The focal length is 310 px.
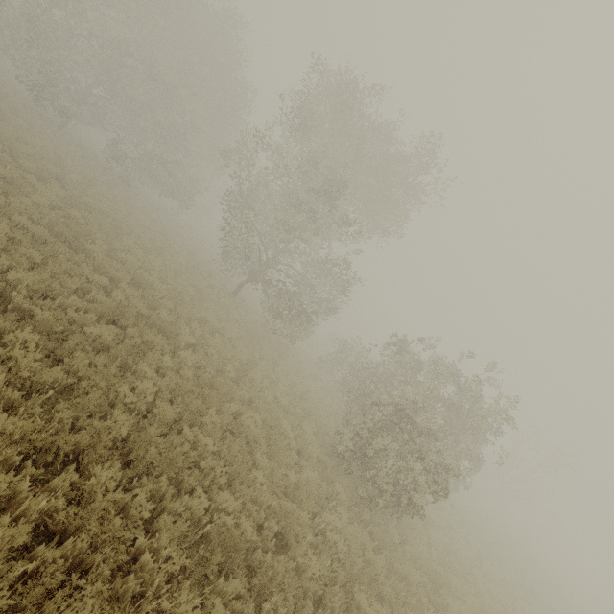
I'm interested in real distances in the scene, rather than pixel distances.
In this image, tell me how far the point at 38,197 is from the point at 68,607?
12.0 m

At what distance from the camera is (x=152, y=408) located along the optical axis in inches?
270

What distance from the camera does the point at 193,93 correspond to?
2450cm

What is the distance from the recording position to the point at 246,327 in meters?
18.0

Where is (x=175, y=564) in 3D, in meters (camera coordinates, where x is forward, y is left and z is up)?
(4.20, 1.81, -3.53)

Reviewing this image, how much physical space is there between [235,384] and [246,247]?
869 cm

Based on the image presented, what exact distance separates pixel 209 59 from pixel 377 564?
3442cm

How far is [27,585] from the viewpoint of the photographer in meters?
3.04

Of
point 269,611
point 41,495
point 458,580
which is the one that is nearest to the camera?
point 41,495

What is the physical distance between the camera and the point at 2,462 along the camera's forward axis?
153 inches

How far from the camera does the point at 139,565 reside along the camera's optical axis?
409cm

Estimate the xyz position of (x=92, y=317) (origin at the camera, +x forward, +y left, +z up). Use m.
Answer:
(7.61, 5.32, -0.25)

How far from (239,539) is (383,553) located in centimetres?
593

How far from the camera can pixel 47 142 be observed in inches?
735

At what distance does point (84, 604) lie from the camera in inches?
131

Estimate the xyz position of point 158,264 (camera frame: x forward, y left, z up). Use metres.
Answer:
(15.86, 7.66, 2.21)

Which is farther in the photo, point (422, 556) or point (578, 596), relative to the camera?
point (578, 596)

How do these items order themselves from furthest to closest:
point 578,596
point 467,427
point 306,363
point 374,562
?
point 578,596 → point 306,363 → point 467,427 → point 374,562

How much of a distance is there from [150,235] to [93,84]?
17.9 m

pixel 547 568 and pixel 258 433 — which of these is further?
pixel 547 568

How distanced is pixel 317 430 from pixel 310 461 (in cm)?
334

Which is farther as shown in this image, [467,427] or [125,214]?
[125,214]
